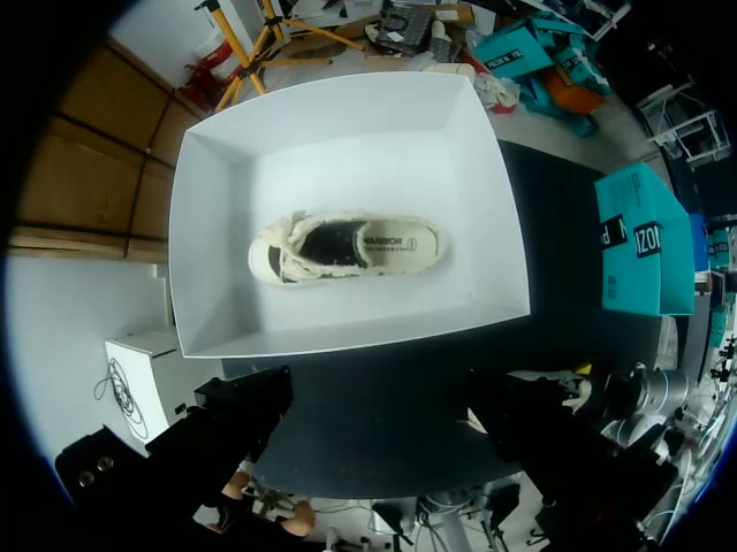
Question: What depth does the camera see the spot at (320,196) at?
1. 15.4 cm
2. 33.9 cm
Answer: 2

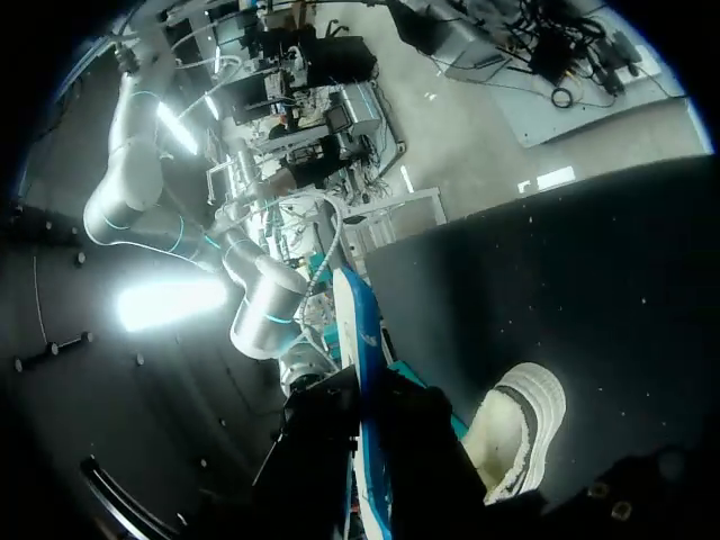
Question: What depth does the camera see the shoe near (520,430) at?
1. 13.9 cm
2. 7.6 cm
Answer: 1

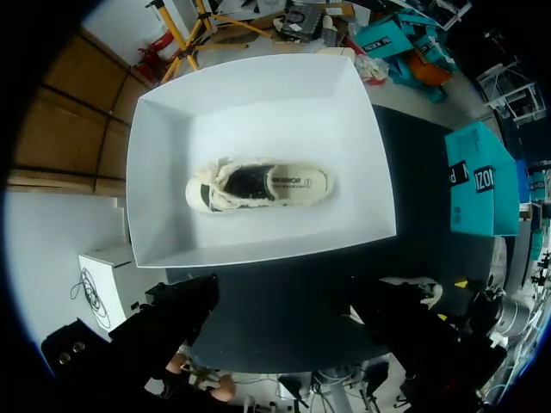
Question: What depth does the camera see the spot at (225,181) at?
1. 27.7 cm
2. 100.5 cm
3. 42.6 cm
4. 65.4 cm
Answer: 1

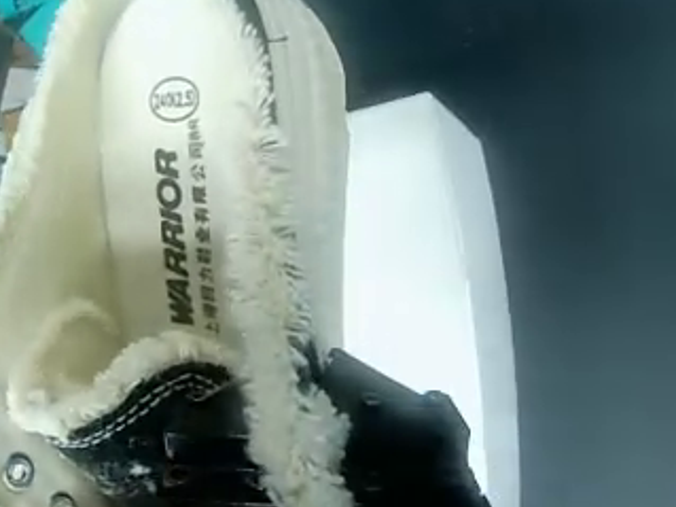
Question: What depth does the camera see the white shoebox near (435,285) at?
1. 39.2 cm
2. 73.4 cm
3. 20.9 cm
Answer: 3

